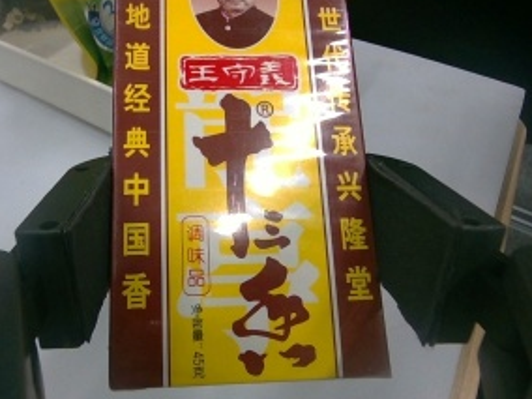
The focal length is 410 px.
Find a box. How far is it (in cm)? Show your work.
Location: (244, 295)
Edges: (115, 184), (366, 184)
Size in pixels = 366 - 115 = 251 px
True size ≈ 5.2 cm
Depth = focal length × true size / size in pixels = 410 × 5.2 / 251 = 8.5 cm
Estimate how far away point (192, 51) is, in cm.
8.9
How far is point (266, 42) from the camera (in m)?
0.091
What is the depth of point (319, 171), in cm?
8.5
